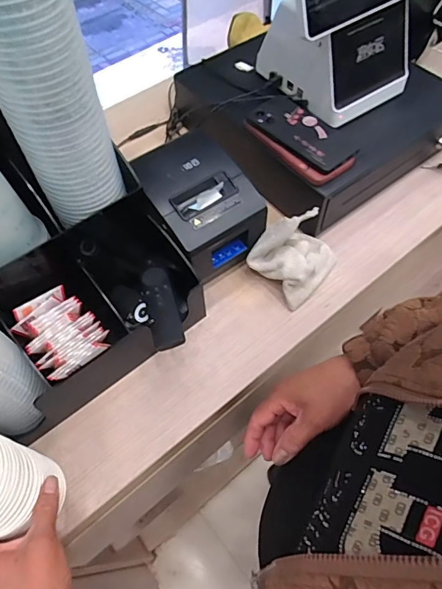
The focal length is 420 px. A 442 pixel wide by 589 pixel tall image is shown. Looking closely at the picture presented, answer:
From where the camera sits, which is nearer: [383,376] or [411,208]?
[383,376]

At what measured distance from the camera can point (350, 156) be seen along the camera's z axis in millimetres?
583

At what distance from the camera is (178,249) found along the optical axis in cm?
52.0

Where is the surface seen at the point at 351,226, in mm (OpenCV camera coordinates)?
(206, -107, 669)

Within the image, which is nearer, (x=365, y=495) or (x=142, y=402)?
(x=365, y=495)

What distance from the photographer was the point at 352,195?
617 millimetres

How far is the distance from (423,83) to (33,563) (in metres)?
0.81

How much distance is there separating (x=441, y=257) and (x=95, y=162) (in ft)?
3.57

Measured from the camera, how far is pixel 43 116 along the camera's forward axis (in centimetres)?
37.4

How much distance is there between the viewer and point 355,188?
0.61 meters

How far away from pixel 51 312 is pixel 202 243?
0.19 m

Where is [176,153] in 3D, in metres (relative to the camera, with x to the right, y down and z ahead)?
(-0.059, -0.188, 0.566)

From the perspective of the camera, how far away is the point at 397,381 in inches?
10.79

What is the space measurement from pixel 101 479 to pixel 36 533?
0.11 metres

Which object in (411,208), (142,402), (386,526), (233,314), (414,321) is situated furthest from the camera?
(411,208)

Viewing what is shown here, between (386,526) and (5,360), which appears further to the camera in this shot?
(5,360)

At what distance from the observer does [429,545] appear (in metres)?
0.20

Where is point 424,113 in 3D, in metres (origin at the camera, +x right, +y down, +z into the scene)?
(0.320, -0.285, 0.668)

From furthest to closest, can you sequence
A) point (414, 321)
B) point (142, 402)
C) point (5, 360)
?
point (142, 402) > point (5, 360) > point (414, 321)

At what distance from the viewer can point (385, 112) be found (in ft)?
2.12

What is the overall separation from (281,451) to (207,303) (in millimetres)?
249

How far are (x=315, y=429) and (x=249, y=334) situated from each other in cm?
20.2

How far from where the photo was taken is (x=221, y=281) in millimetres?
618
